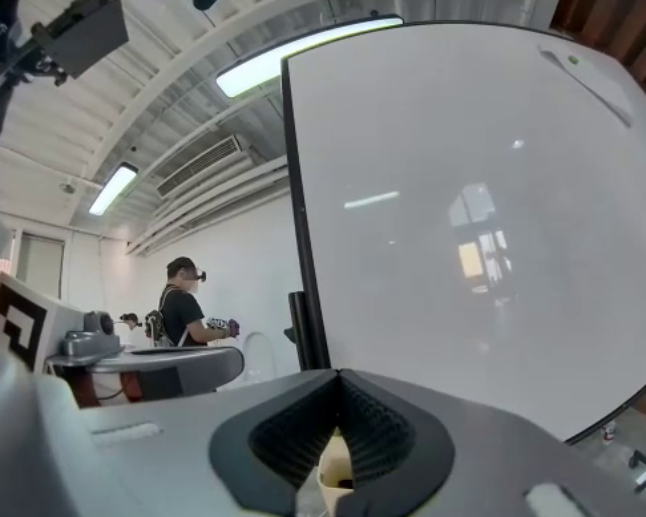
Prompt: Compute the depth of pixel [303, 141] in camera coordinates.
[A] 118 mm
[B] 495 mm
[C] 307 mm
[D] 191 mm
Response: [C]

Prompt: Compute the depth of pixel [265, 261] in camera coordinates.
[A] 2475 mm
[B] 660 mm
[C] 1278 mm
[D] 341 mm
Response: [A]

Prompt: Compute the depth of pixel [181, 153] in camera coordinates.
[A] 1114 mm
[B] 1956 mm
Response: [B]

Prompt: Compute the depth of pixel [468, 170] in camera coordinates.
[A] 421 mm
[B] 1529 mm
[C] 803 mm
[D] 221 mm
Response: [D]

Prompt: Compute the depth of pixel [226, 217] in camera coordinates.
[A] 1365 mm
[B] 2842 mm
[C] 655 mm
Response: [B]

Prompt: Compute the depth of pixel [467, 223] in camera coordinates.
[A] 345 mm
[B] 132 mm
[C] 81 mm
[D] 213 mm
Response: [D]

